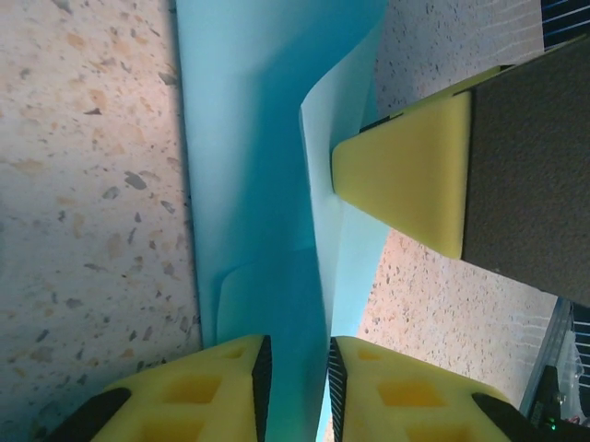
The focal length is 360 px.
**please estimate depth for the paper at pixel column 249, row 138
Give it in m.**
Around 0.100m.

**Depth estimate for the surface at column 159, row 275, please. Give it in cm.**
Around 8.3cm.

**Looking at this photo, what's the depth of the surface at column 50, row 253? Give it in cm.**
Around 6.7cm.

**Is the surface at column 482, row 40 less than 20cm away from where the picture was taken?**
No.

